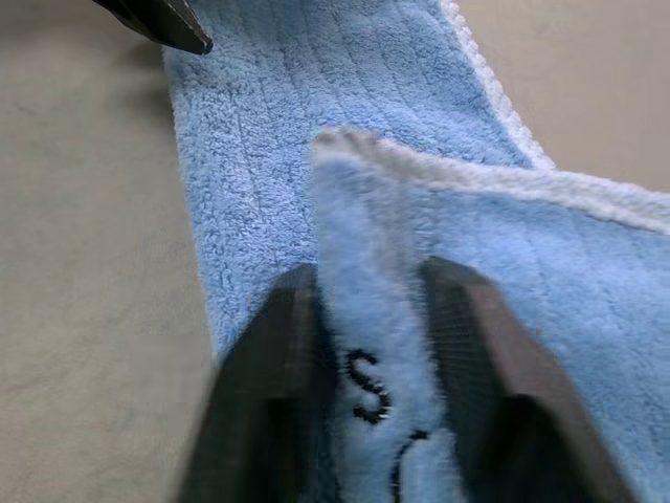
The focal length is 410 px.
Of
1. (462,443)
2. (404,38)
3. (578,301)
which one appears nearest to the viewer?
(462,443)

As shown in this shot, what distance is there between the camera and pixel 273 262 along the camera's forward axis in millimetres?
94

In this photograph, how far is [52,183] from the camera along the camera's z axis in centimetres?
13.4

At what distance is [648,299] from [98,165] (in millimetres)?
167

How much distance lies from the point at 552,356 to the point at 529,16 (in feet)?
0.60

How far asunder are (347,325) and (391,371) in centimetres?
1.2

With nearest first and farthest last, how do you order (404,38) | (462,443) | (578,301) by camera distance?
(462,443) → (578,301) → (404,38)

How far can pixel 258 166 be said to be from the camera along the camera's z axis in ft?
0.38

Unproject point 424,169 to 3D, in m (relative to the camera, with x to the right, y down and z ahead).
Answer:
(0.025, -0.022, 0.109)

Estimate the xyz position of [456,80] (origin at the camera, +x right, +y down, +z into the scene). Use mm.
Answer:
(42, -57, 136)

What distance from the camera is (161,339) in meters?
0.11

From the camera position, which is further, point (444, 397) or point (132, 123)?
point (132, 123)

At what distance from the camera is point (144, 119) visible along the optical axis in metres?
0.15

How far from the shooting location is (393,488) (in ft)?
0.24

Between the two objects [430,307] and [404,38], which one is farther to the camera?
[404,38]

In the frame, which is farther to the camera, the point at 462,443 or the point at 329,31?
the point at 329,31

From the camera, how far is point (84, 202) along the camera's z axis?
13.1 centimetres

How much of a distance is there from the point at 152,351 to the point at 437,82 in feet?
0.39

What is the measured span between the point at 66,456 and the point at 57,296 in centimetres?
4.3

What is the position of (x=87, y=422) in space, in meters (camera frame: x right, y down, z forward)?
(-0.059, 0.042, 0.099)

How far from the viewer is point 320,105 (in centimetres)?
12.6

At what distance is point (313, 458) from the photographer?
65 millimetres
